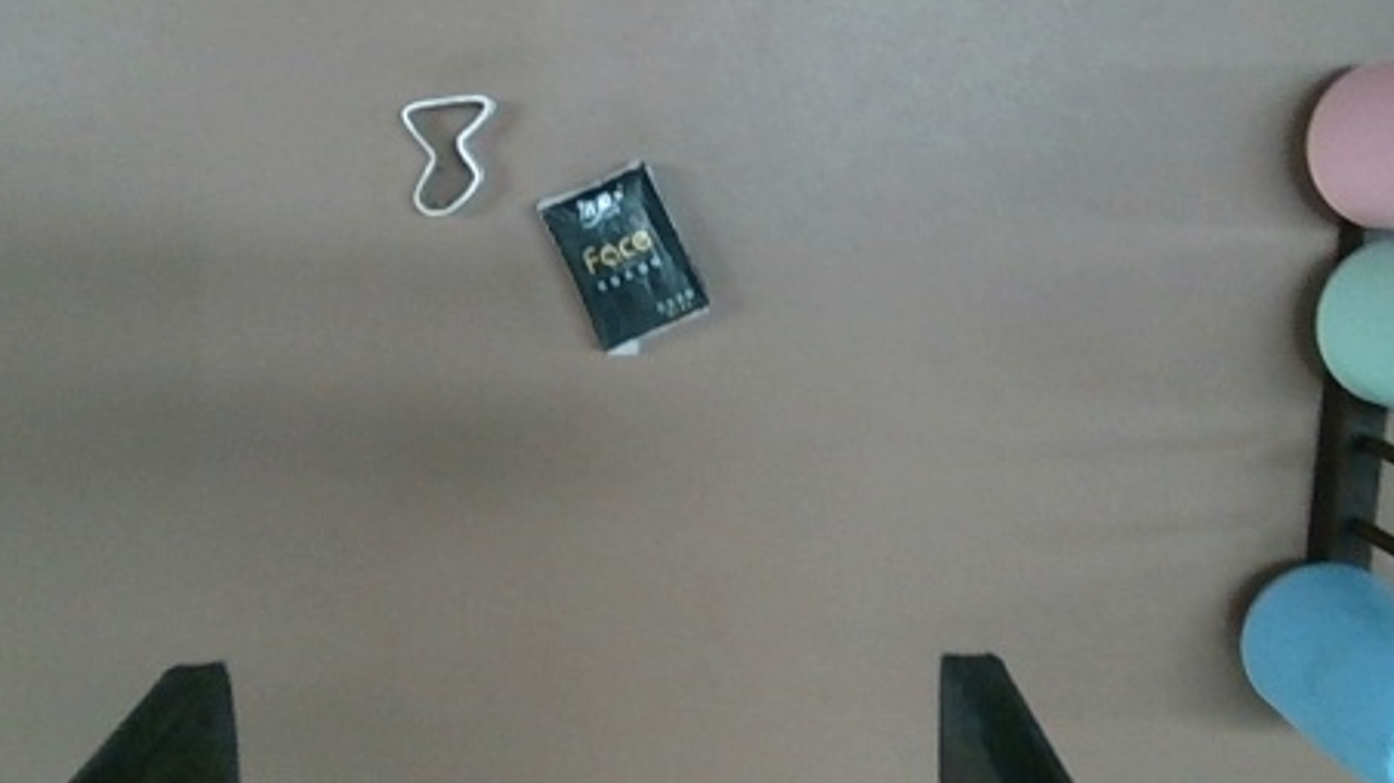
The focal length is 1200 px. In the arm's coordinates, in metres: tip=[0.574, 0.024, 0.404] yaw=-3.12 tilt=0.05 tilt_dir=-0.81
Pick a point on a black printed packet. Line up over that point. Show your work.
Black printed packet: pixel (636, 278)
Where the gripper would land: (664, 313)
Gap right in the picture: about -0.012 m
Gap up in the picture: about 0.015 m
Picture right, in the arm's axes = (cos(yaw), sin(yaw)) = (cos(-3.12), sin(-3.12)) = (-1.000, -0.022)
Picture up, in the arm's axes = (-sin(yaw), cos(yaw)) = (0.022, -1.000)
Move = gap right * picture right + gap up * picture up = -0.012 * (-1.000, -0.022) + 0.015 * (0.022, -1.000) = (0.012, -0.015) m
Target = tip + move = (0.574, 0.024) + (0.012, -0.015) = (0.586, 0.009) m
Length of the move = sqrt(0.012^2 + (-0.015)^2) = 0.019 m
Already lined up (within 0.02 m)? 0.019 < 0.02, so yes
